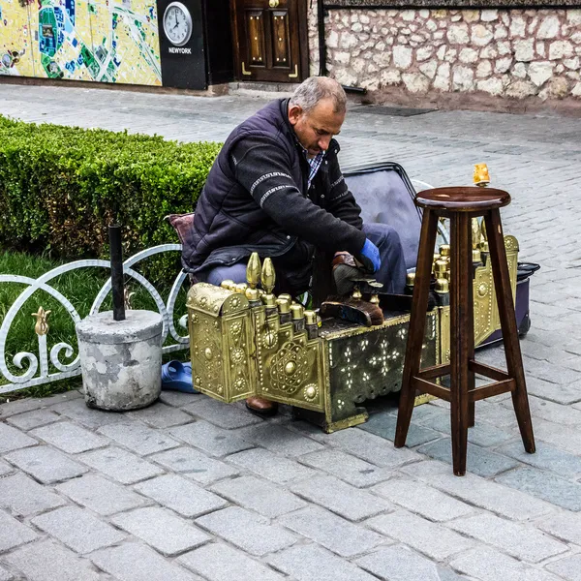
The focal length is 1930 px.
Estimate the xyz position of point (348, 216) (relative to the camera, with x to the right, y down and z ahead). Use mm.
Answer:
(266, -342, 8945)

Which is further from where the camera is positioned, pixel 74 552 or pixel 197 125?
pixel 197 125

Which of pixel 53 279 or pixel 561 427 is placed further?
pixel 53 279

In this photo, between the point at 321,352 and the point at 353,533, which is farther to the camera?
the point at 321,352

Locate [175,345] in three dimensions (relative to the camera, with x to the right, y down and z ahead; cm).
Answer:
(-56, 27, 952)

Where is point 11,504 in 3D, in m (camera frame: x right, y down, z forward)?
(-0.99, 0.76, 6.86)

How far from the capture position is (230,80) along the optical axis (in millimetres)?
26865

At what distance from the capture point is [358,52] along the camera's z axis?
2443 centimetres

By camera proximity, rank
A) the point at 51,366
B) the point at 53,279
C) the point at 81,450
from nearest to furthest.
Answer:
1. the point at 81,450
2. the point at 51,366
3. the point at 53,279

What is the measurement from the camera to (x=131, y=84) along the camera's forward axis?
28.3 meters

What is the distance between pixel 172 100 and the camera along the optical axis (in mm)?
26420

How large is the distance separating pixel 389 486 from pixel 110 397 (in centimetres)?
176

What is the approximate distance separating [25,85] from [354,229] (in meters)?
23.6

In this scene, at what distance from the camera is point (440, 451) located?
7483mm

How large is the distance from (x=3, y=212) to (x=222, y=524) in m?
6.69

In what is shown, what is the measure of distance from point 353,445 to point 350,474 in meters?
0.49

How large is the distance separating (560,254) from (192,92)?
15.2 metres

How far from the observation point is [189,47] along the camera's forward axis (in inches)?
1035

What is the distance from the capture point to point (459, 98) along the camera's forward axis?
23094 millimetres

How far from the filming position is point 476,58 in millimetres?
22507

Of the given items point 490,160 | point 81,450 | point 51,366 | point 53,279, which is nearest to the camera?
point 81,450

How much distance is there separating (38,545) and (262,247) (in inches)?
96.1

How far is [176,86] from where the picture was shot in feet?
89.0
